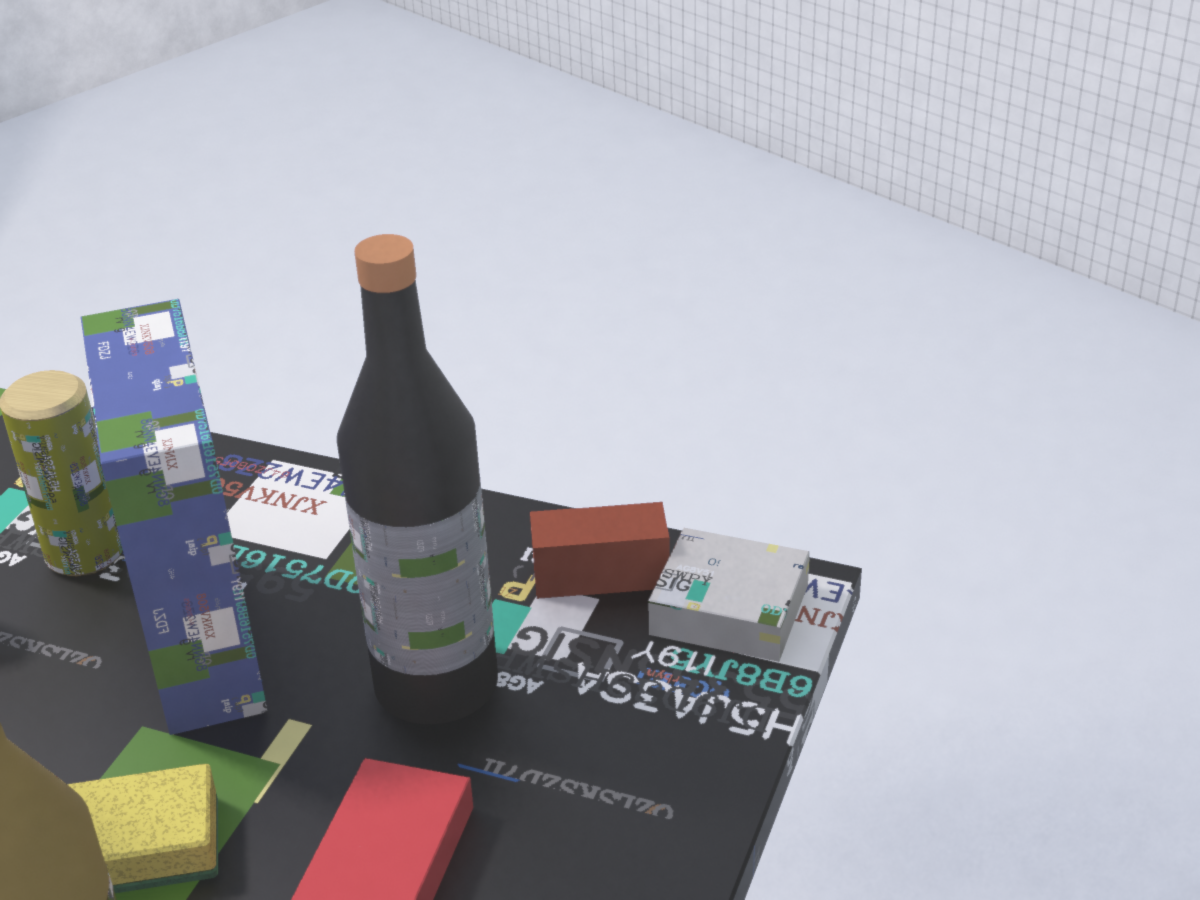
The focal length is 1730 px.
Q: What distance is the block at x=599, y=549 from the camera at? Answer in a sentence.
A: In camera coordinates, the block at x=599, y=549 has a depth of 43.1 inches.
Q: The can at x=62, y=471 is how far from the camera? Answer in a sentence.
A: From where the picture was taken, the can at x=62, y=471 is about 43.0 inches away.
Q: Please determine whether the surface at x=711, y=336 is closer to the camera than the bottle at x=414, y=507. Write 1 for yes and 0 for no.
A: 0
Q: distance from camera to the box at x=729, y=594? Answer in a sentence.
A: The camera sees the box at x=729, y=594 at a depth of 42.0 inches.
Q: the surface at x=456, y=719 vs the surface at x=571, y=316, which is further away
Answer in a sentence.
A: Measured from the camera, the farther of the surface at x=456, y=719 and the surface at x=571, y=316 is the surface at x=571, y=316.
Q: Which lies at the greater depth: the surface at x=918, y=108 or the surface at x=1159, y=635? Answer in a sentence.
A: Of the surface at x=918, y=108 and the surface at x=1159, y=635, the more distant from the viewpoint is the surface at x=918, y=108.
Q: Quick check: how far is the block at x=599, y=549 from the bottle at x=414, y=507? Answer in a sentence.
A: The segment joining the block at x=599, y=549 and the bottle at x=414, y=507 has a length of 7.6 inches.
